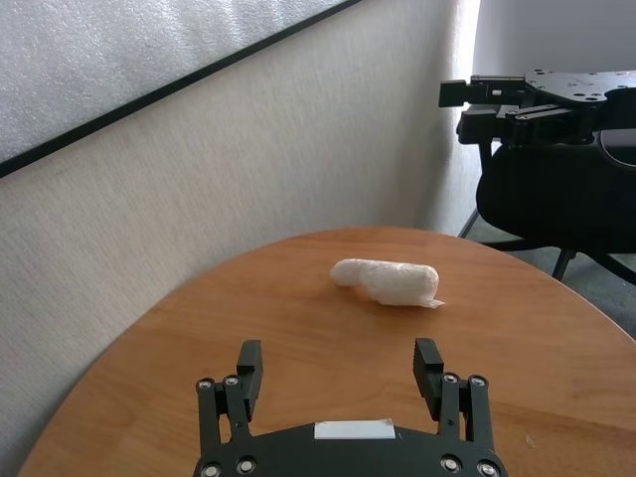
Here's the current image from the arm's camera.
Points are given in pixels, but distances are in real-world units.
dist the spot at x=244, y=162 to the spot at x=35, y=347 - 0.365 meters
the spot at x=548, y=68 → the spot at x=84, y=410 length - 1.297 meters
lens-to-spot at x=35, y=347 distance - 0.428 meters
the spot at x=464, y=22–the spot at x=324, y=447 distance - 1.359 meters
distance camera to the spot at x=244, y=162 - 0.613 meters
the spot at x=464, y=22 farther than the spot at x=84, y=410 by - 0.742 meters
